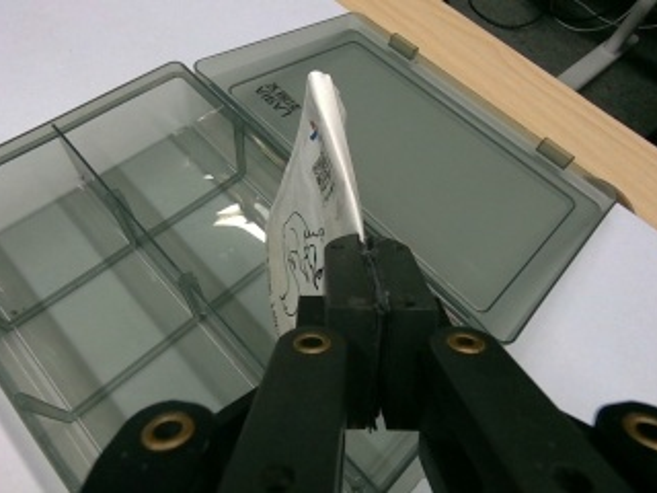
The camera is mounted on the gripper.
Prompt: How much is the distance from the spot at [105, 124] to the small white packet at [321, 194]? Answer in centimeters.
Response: About 13.3 cm.

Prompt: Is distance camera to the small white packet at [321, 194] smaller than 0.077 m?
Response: nope

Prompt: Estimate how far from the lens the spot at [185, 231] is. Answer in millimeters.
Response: Approximately 214 mm.

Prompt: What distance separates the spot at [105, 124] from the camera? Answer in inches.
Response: 8.0 in from the camera.

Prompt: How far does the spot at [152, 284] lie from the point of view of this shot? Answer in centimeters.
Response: That's 19.9 cm.

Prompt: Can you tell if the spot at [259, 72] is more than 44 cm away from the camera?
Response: nope

